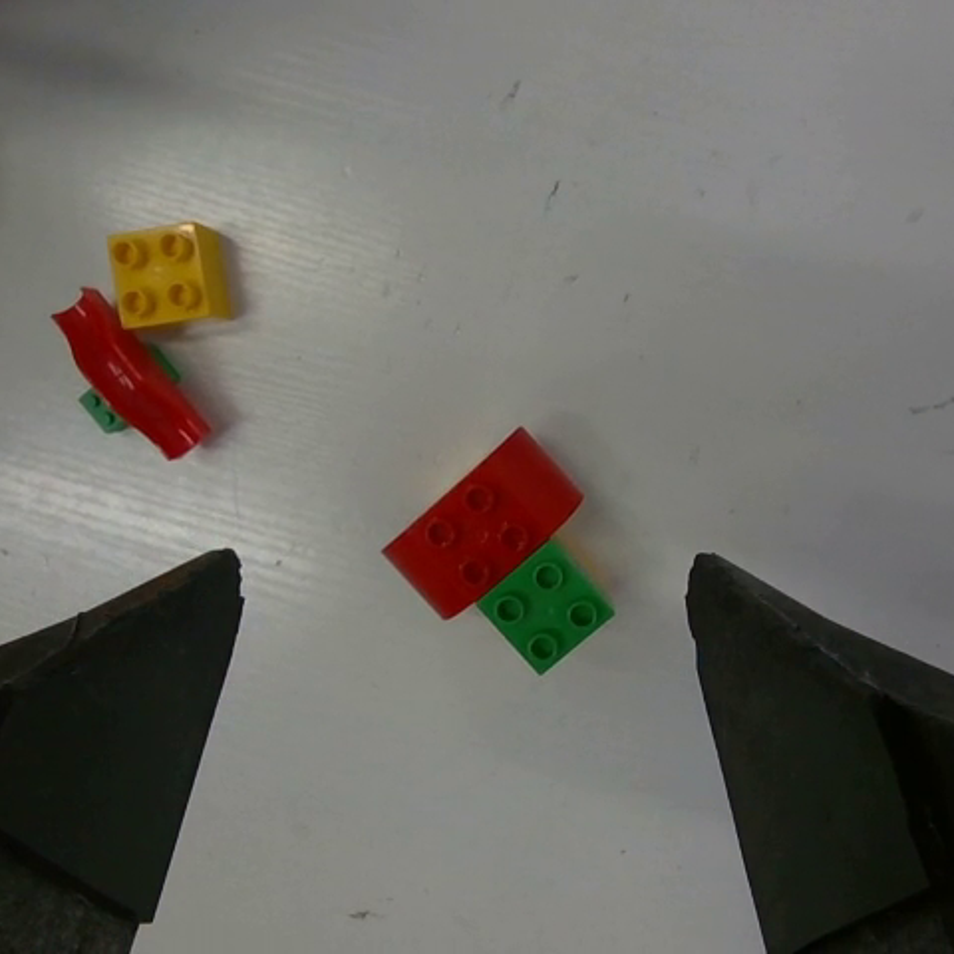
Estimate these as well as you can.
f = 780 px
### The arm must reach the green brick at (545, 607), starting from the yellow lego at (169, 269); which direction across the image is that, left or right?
Right.

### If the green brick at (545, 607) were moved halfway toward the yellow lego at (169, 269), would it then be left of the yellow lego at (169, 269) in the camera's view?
No.

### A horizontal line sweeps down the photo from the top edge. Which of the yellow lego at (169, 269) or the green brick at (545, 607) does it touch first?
The yellow lego.

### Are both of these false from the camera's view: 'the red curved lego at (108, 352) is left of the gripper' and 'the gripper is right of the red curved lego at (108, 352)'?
No.

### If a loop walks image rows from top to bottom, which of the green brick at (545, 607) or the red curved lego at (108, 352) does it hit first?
The red curved lego.

